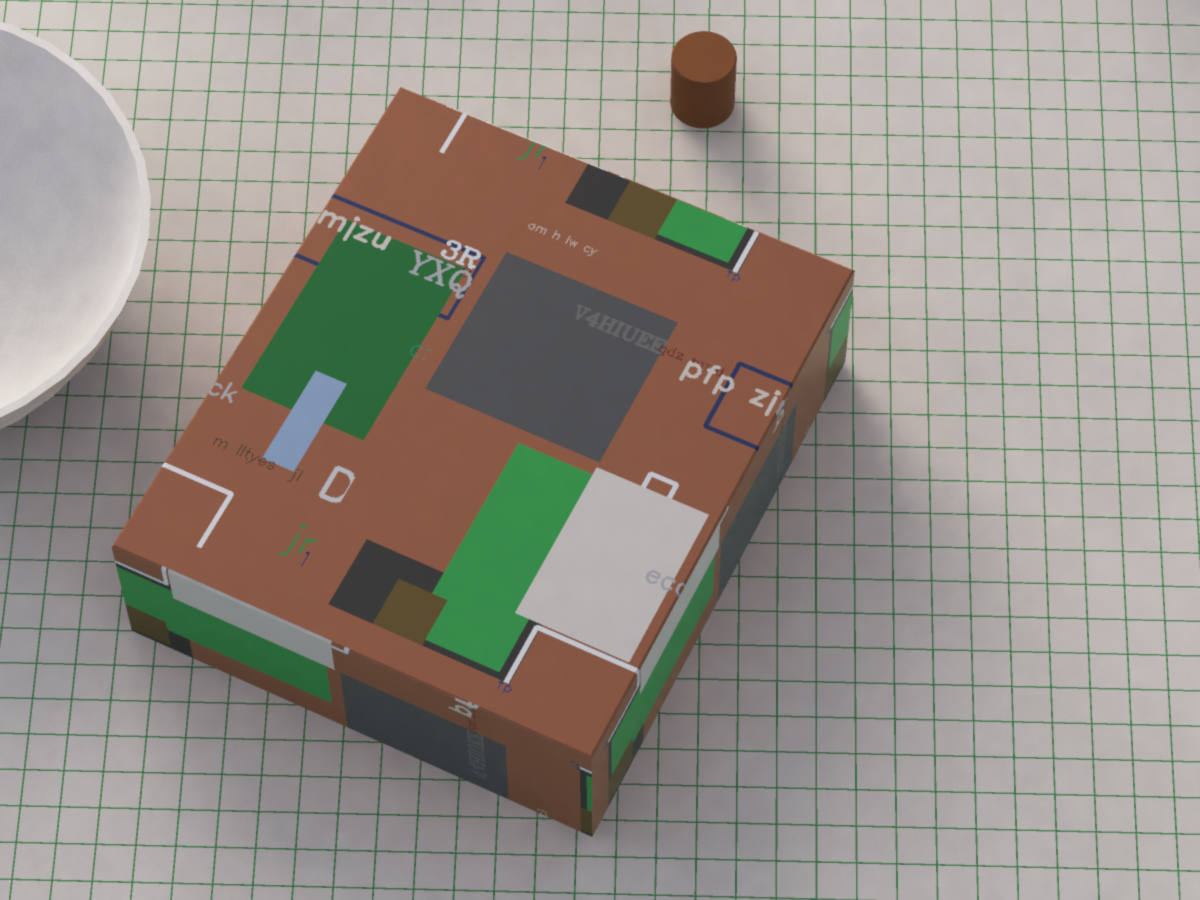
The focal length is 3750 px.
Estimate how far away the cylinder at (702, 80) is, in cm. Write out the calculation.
Actual size ~ 3.5 cm
Edge pixels: (702, 127), (704, 31)
Size in pixels = sqrt((704 - 702)**2 + (127 - 31)**2) = 96 px
Distance from the camera = focal length * actual size / size in pixels = 3750 * 3.5 / 96 = 136.7 cm
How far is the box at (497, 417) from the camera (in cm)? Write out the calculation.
Actual size ~ 20.6 cm
Edge pixels: (336, 721), (625, 178)
Size in pixels = sqrt((625 - 336)**2 + (721 - 178)**2) = 615 px
Distance from the camera = focal length * actual size / size in pixels = 3750 * 20.6 / 615 = 125.6 cm
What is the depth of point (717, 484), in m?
1.198
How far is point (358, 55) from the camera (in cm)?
135.6
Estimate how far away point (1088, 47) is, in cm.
135.7
